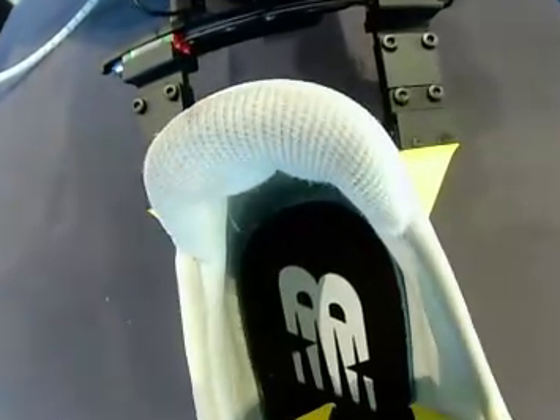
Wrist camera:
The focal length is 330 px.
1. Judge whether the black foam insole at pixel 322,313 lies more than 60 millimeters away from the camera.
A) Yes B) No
A) Yes
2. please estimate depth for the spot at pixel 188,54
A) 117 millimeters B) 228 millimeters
A) 117 millimeters
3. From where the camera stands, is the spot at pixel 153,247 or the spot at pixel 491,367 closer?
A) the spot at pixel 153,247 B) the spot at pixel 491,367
B) the spot at pixel 491,367
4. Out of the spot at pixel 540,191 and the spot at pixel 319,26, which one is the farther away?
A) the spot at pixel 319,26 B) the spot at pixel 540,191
A) the spot at pixel 319,26
